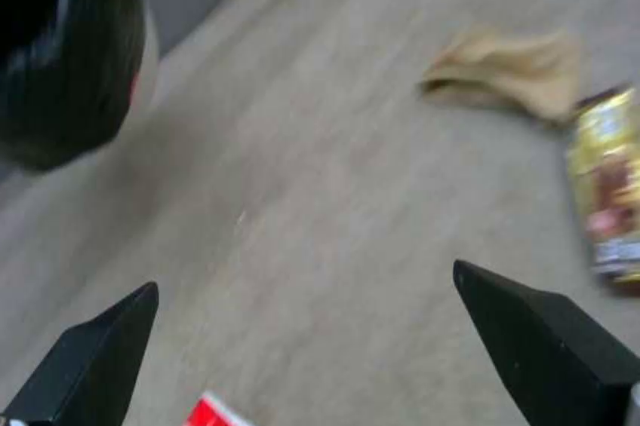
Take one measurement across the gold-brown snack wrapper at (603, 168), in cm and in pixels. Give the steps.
Real size ~ 18.3 cm
Opposite edges: (603, 93), (603, 274)
Apparent size = 274 - 93 = 181 px
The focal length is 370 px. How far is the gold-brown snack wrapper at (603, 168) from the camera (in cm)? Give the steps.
Distance from the camera = focal length * real size / apparent size = 370 * 18.3 / 181 = 37.4 cm
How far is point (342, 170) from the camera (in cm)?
49.2
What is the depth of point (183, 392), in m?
0.386
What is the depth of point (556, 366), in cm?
8.4
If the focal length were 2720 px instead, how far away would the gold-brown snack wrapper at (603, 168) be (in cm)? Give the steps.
Distance from the camera = focal length * real size / apparent size = 2720 * 18.3 / 181 = 275.0 cm
